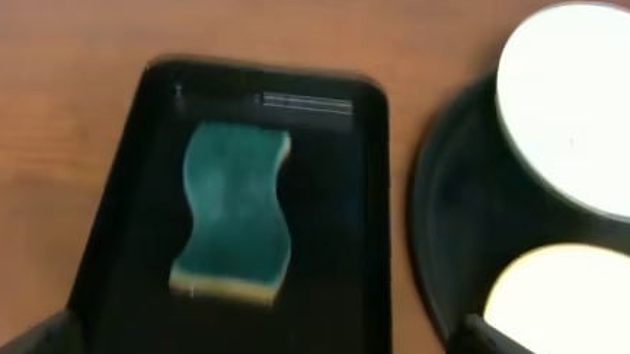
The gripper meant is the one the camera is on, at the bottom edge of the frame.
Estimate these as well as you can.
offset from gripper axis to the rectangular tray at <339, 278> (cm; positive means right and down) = 4.8, 13.2
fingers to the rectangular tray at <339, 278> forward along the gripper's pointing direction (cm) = 18.2
